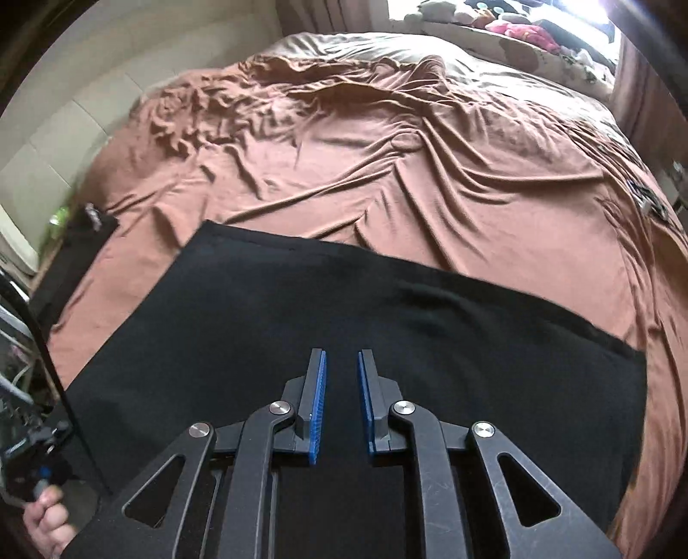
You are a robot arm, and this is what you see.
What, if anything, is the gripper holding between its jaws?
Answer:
The gripper is holding nothing, as its jaws are apart with nothing gripped between them.
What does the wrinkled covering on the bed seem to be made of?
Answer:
It seems to be made of soft fabric.
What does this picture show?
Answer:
A two-jawed gripper is positioned over a bed with a wrinkled sheet and a dark piece of cloth laid on it, with a cluttered window ledge in the background.
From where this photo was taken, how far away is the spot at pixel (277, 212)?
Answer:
I'd say 33.9 cm.
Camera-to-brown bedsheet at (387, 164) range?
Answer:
It's 36.3 cm away.
